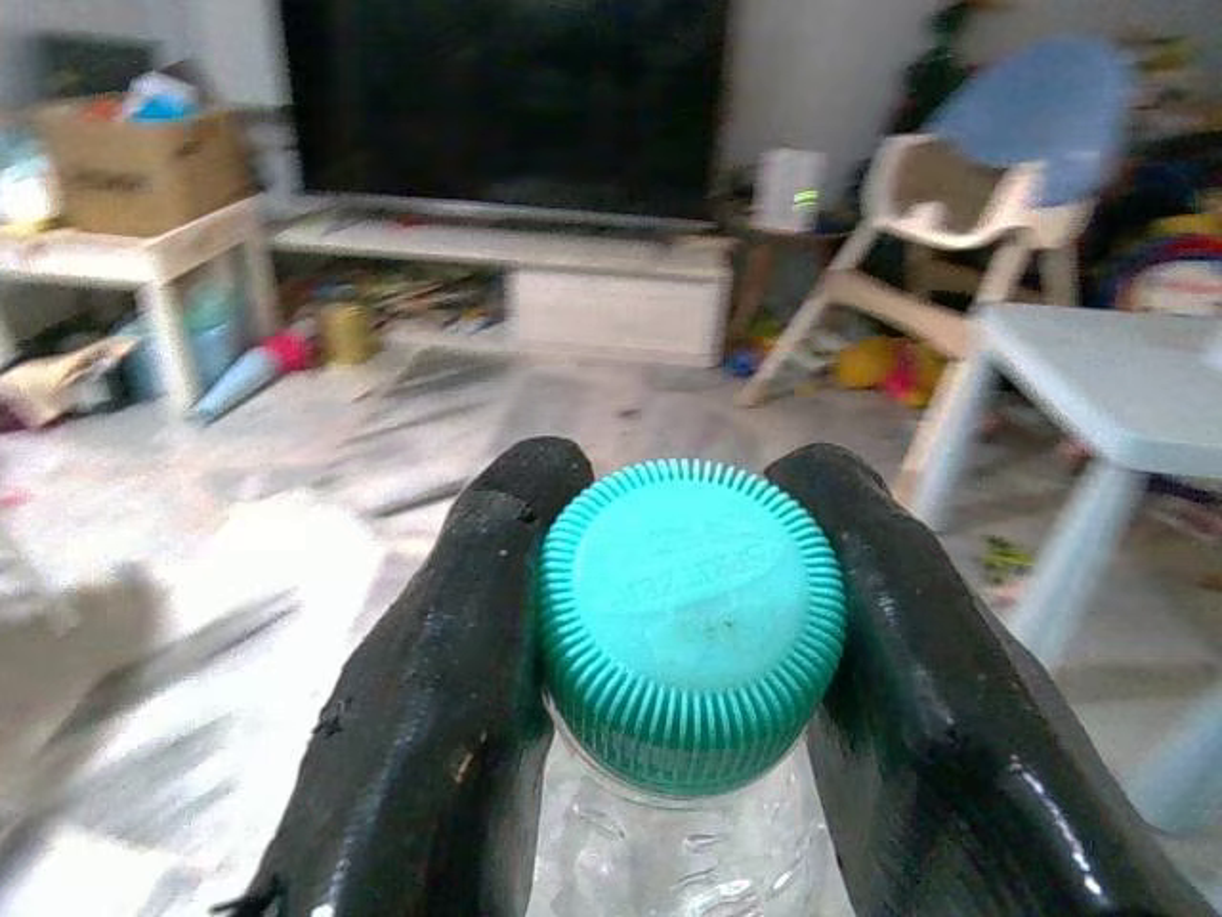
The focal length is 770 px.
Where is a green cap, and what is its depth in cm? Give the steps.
Position in the image: (694, 593)
Endpoints: (693, 461), (693, 795)
Size in the image = 795 - 461 = 334 px
Real size: about 3.2 cm
Depth = focal length * real size / size in the image = 770 * 3.2 / 334 = 7.4 cm
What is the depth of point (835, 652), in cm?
7.0
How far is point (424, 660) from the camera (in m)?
0.061
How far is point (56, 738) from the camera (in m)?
1.008
